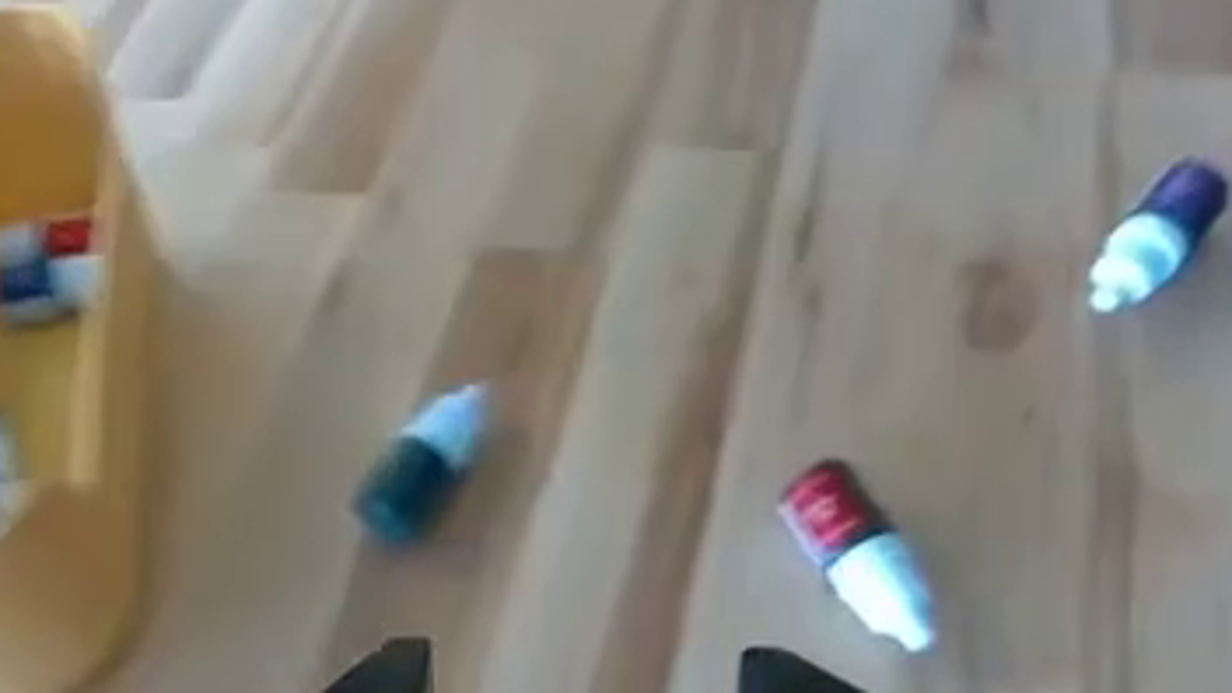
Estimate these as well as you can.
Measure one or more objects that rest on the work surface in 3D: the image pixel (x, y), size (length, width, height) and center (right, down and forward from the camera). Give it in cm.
- purple small bottle: [1170, 222]; [4.7, 1.8, 2.0]; [14.2, -2.4, 32.3] cm
- blue small bottle: [428, 460]; [5.1, 1.7, 1.7]; [-4.8, 3.2, 30.0] cm

